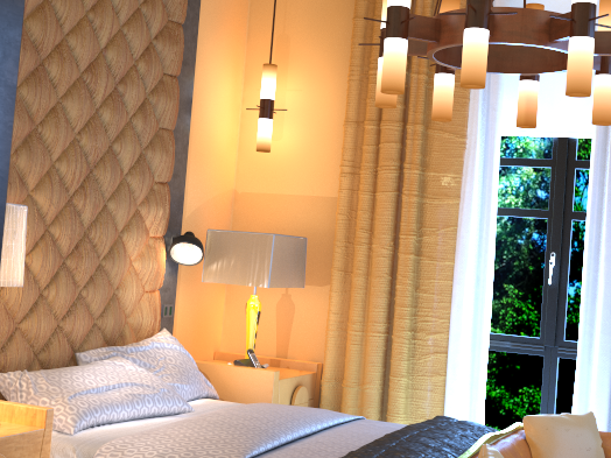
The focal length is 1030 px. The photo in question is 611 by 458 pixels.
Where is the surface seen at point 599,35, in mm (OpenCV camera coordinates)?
(1105, -726, 3833)

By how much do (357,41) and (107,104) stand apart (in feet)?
5.51

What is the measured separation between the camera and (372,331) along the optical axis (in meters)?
5.89

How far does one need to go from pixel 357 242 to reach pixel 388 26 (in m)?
2.33

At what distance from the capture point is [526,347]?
601cm

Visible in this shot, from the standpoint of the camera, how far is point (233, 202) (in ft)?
21.5

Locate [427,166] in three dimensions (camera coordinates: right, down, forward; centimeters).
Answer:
(70, -36, 590)

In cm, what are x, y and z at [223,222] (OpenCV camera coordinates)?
(-51, -4, 644)

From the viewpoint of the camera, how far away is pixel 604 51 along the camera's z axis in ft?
12.5

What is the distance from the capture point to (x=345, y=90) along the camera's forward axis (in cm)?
628

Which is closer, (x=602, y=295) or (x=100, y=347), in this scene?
(x=100, y=347)

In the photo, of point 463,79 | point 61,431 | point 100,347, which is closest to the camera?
point 463,79

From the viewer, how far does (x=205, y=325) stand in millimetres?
6319

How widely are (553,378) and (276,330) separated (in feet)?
5.51

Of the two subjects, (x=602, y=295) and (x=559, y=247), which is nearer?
(x=602, y=295)

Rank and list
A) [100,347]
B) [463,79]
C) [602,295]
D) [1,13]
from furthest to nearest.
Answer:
[602,295] → [100,347] → [463,79] → [1,13]

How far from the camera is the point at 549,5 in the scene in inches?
238

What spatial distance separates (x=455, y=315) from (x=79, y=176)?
222 centimetres

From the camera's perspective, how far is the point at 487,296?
580cm

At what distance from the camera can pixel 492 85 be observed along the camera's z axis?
5.82 metres

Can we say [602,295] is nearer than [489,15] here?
No

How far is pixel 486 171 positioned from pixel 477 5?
7.86 feet

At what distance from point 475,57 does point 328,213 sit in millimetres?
2863
